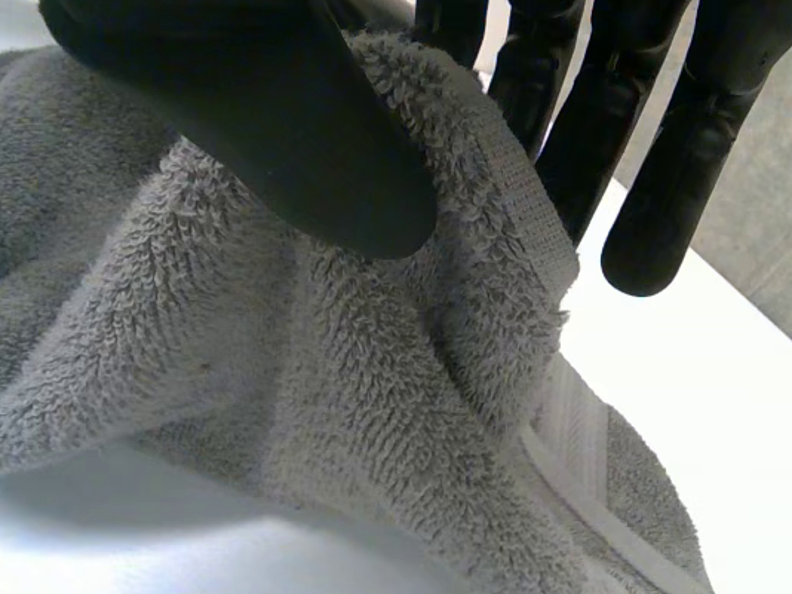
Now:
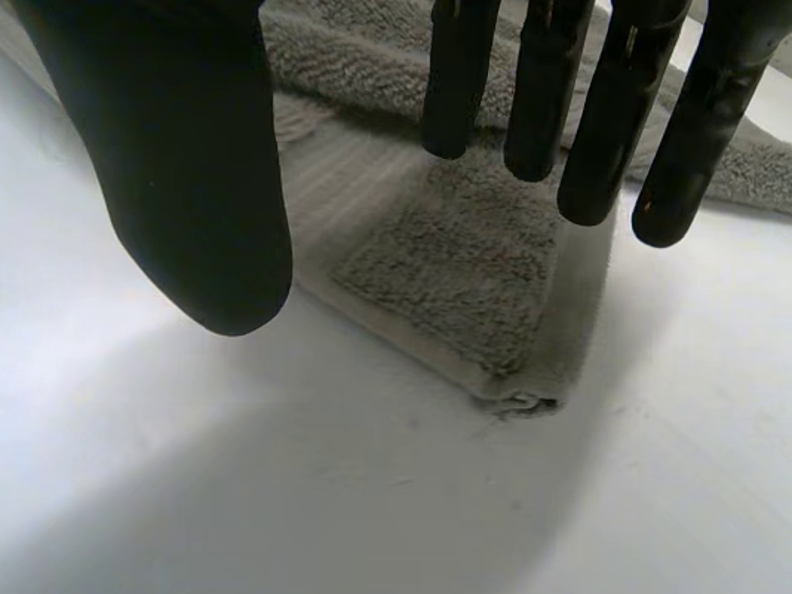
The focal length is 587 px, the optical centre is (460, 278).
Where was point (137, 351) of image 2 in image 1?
out of view
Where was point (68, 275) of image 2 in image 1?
out of view
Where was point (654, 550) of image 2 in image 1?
out of view
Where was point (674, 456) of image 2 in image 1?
out of view
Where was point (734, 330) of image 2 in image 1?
out of view
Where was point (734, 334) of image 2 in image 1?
out of view
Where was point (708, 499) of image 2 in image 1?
out of view
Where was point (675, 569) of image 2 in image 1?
out of view
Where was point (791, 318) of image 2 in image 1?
out of view
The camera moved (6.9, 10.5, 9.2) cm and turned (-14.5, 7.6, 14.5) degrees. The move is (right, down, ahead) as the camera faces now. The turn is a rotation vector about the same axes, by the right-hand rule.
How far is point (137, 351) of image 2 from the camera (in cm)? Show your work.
Match in image 1: out of view, so can't triangulate
Estimated depth ~ 12.3 cm
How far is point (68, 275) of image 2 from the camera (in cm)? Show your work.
Match in image 1: out of view, so can't triangulate
Estimated depth ~ 13.0 cm
